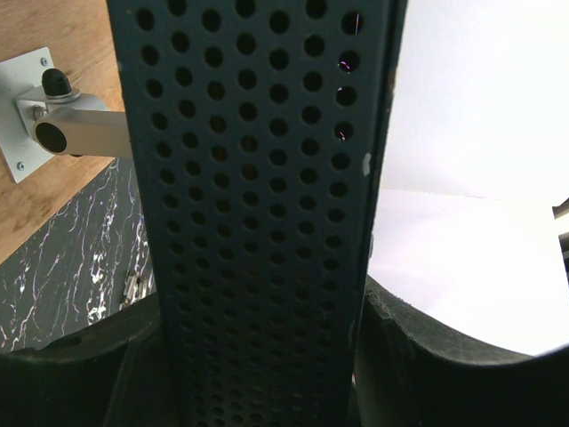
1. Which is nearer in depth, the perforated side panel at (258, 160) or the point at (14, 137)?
perforated side panel at (258, 160)
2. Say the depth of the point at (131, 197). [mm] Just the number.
602
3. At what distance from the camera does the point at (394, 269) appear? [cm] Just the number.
105.5
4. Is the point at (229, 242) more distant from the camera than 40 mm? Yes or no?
yes
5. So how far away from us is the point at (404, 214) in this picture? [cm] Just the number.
112.8
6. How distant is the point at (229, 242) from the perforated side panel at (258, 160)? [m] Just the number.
0.018
